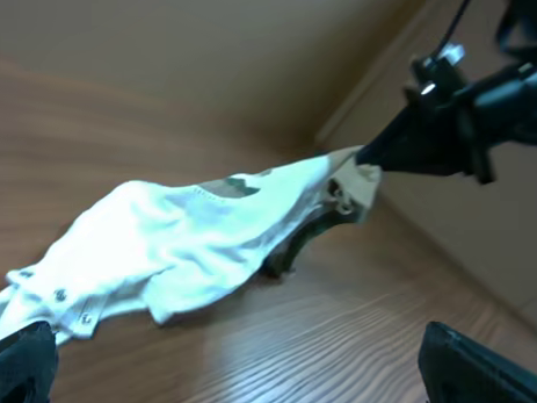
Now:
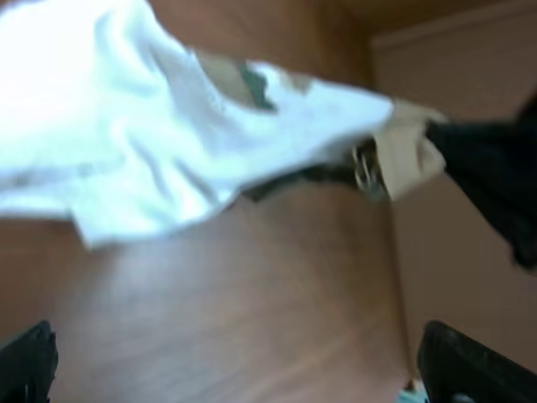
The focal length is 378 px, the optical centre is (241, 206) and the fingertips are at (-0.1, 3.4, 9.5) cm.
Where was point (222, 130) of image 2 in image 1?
[230, 216]
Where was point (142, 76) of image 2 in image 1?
[165, 217]
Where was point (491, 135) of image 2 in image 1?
[391, 134]
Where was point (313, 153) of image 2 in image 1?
[300, 205]
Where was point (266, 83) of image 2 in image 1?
[243, 179]
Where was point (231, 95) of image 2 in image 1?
[224, 194]
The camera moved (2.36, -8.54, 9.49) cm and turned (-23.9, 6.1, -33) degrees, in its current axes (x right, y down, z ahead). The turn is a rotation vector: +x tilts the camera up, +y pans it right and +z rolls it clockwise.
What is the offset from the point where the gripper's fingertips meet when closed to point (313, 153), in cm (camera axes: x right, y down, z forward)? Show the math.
In image 1: (300, 205)
Lens distortion: small
Corrected for the turn = (300, 205) rotated by (23.9, -6.1, 33) degrees = (301, 72)
Parallax in y = 72 - 153 = -81 px
Pixels from centre = 72 - 206 = -134 px
Depth = (focal length * move down - pixels from centre * move ahead) / parallax = (378 * (-8.54) - (-134) * 9.49) / (-81) = (-3228.12 - (-1271.66)) / (-81) = -1956.46 / (-81) = 24.2 cm
Right of the camera = (x - centre x) * depth / focal length = (313 - 241) * 24.2 / 378 = 4.6 cm
Down from the camera = (y - centre y) * depth / focal length = (153 - 206) * 24.2 / 378 = -3.4 cm
From the fingertips = (right, down, depth) - fingertips = (4.6, -3.4, 24.2) - (-0.1, 3.4, 9.5) = (4.7, -6.8, 14.7) cm
Would the fingertips close on that exact spot? no
